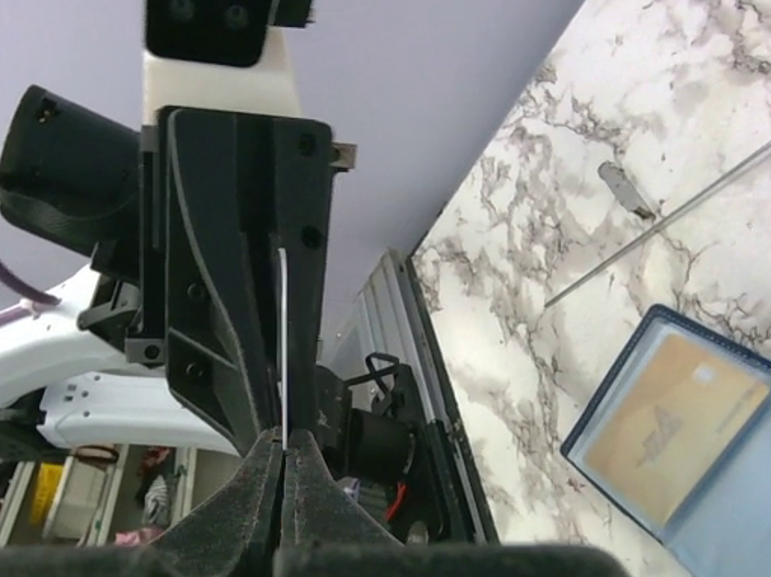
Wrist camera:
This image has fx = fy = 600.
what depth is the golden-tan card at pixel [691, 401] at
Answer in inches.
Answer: 11.4 inches
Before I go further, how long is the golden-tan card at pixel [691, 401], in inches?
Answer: 3.3 inches
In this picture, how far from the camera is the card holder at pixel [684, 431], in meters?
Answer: 0.291 meters
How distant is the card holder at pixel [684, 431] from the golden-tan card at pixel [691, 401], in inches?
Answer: 0.6 inches
